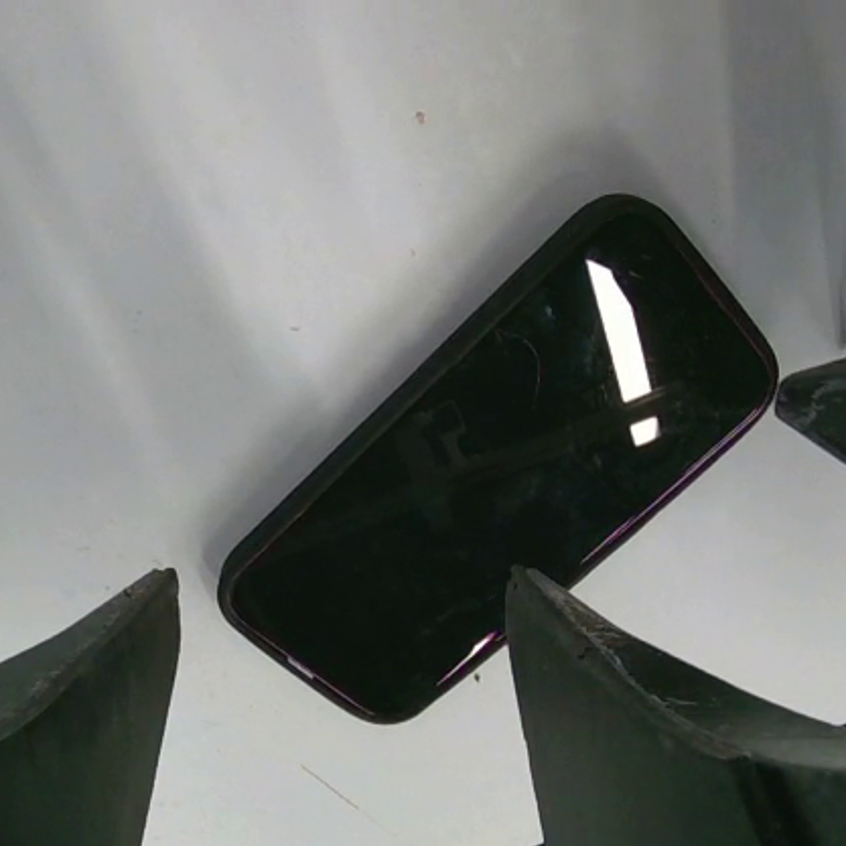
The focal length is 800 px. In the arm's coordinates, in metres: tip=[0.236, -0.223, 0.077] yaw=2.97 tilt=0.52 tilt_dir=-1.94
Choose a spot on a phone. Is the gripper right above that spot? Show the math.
Phone: pixel (613, 366)
Spot straight below the gripper: (315, 472)
Offset right in the image ≈ 0.075 m
Offset up in the image ≈ 0.026 m
Image right, in the arm's axes = (cos(yaw), sin(yaw)) = (cos(2.97), sin(2.97)) = (-0.985, 0.171)
Image up, in the arm's axes = (-sin(yaw), cos(yaw)) = (-0.171, -0.985)
Move = offset right * image right + offset up * image up = 0.075 * (-0.985, 0.171) + 0.026 * (-0.171, -0.985) = (-0.078, -0.013) m
New position = tip + move = (0.236, -0.223) + (-0.078, -0.013) = (0.158, -0.236) m
Length of the move = sqrt((-0.078)^2 + (-0.013)^2) = 0.079 m
Lined up (within 0.02 m)? 0.079 >= 0.02, so no
